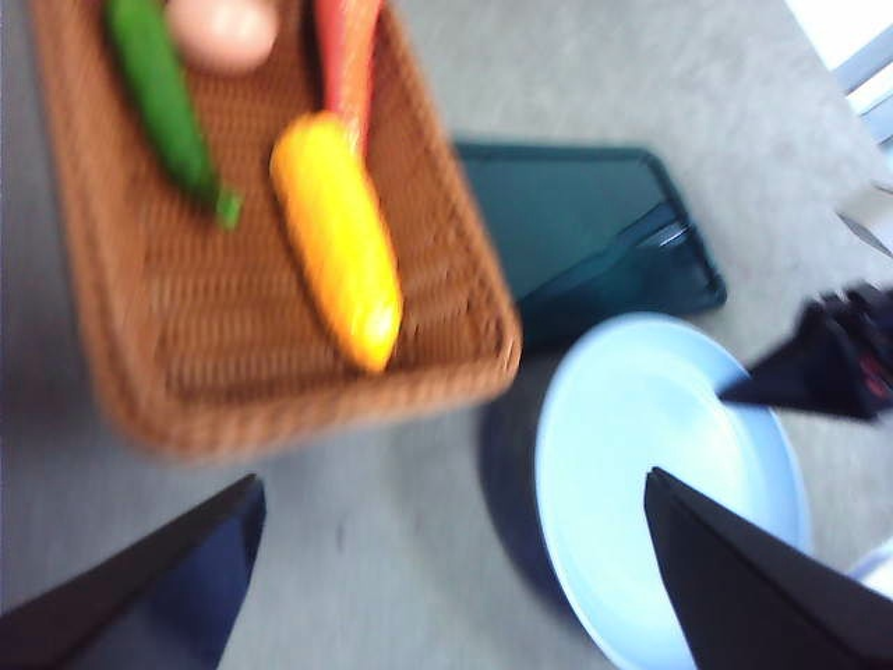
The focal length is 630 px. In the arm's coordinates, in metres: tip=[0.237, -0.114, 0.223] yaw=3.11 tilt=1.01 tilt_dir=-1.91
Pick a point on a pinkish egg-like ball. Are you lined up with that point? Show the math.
Pinkish egg-like ball: pixel (225, 28)
Where the gripper would land if it went straight down: (258, 638)
Offset right in the image: about -0.081 m
Offset up in the image: about 0.291 m
Image right, in the arm's axes = (cos(yaw), sin(yaw)) = (cos(3.11), sin(3.11)) = (-1.000, 0.032)
Image up, in the arm's axes = (-sin(yaw), cos(yaw)) = (-0.032, -1.000)
Move = offset right * image right + offset up * image up = -0.081 * (-1.000, 0.032) + 0.291 * (-0.032, -1.000) = (0.072, -0.294) m
Target = tip + move = (0.237, -0.114) + (0.072, -0.294) = (0.309, -0.408) m
Distance to move = sqrt(0.072^2 + (-0.294)^2) = 0.303 m
Lined up (within 0.02 m)? 0.303 >= 0.02, so no
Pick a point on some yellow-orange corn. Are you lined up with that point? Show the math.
Yellow-orange corn: pixel (338, 237)
Where the gripper would land if it went straight down: (258, 638)
Offset right in the image: about -0.003 m
Offset up in the image: about 0.178 m
Image right, in the arm's axes = (cos(yaw), sin(yaw)) = (cos(3.11), sin(3.11)) = (-1.000, 0.032)
Image up, in the arm's axes = (-sin(yaw), cos(yaw)) = (-0.032, -1.000)
Move = offset right * image right + offset up * image up = -0.003 * (-1.000, 0.032) + 0.178 * (-0.032, -1.000) = (-0.003, -0.178) m
Target = tip + move = (0.237, -0.114) + (-0.003, -0.178) = (0.234, -0.292) m
Distance to move = sqrt((-0.003)^2 + (-0.178)^2) = 0.178 m
Lined up (within 0.02 m)? 0.178 >= 0.02, so no
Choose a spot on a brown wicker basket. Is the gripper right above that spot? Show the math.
Brown wicker basket: pixel (295, 405)
Where the gripper would land if it went straight down: (258, 638)
Offset right in the image: about -0.012 m, after correcting for the viewing angle (in raw pixels, the point is right of the landing spot)
Offset up in the image: about 0.080 m
Image right, in the arm's axes = (cos(yaw), sin(yaw)) = (cos(3.11), sin(3.11)) = (-1.000, 0.032)
Image up, in the arm's axes = (-sin(yaw), cos(yaw)) = (-0.032, -1.000)
Move = offset right * image right + offset up * image up = -0.012 * (-1.000, 0.032) + 0.080 * (-0.032, -1.000) = (0.009, -0.080) m
Target = tip + move = (0.237, -0.114) + (0.009, -0.080) = (0.246, -0.194) m
Distance to move = sqrt(0.009^2 + (-0.080)^2) = 0.081 m
Lined up (within 0.02 m)? 0.081 >= 0.02, so no
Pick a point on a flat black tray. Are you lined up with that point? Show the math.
Flat black tray: pixel (586, 225)
Where the gripper would land if it went straight down: (258, 638)
Offset right in the image: about 0.198 m
Offset up in the image: about 0.305 m
Image right, in the arm's axes = (cos(yaw), sin(yaw)) = (cos(3.11), sin(3.11)) = (-1.000, 0.032)
Image up, in the arm's axes = (-sin(yaw), cos(yaw)) = (-0.032, -1.000)
Move = offset right * image right + offset up * image up = 0.198 * (-1.000, 0.032) + 0.305 * (-0.032, -1.000) = (-0.208, -0.299) m
Target = tip + move = (0.237, -0.114) + (-0.208, -0.299) = (0.029, -0.413) m
Distance to move = sqrt((-0.208)^2 + (-0.299)^2) = 0.364 m
Lined up (within 0.02 m)? 0.364 >= 0.02, so no
